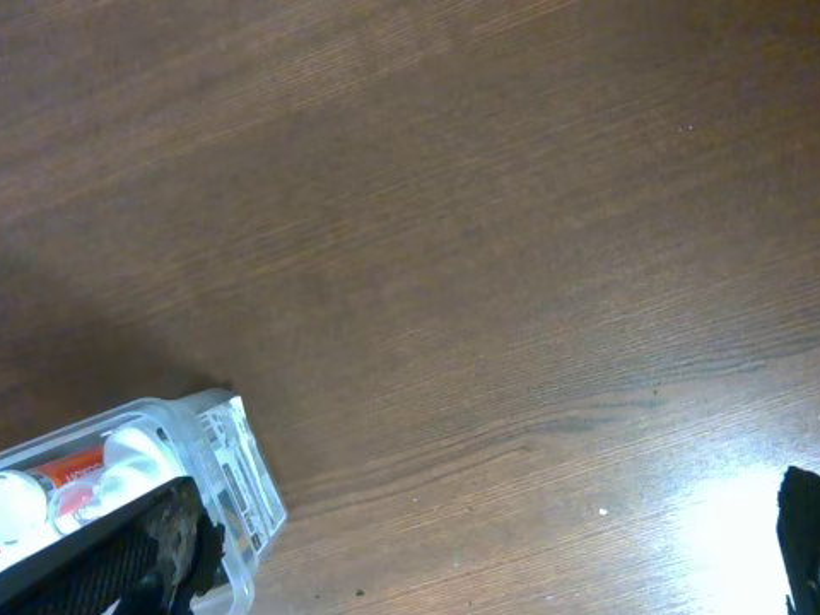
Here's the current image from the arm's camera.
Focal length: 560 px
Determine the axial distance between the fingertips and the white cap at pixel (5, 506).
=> Approx. 116 mm
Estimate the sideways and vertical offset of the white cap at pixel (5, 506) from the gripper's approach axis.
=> 212 mm left, then 116 mm down
